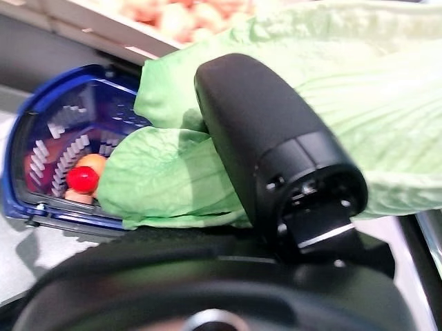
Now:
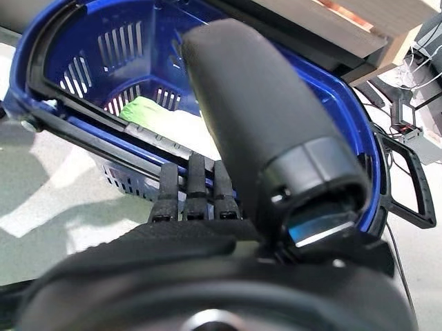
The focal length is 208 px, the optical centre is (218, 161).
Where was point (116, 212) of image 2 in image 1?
[81, 236]
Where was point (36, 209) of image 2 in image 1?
[11, 247]
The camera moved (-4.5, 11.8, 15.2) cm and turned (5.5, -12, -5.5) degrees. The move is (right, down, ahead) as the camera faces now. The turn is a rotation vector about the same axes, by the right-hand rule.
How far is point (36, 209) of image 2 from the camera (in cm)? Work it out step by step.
Match in image 1: (11, 247)
Lens distortion: too large to triangulate
Depth ≈ 41.1 cm
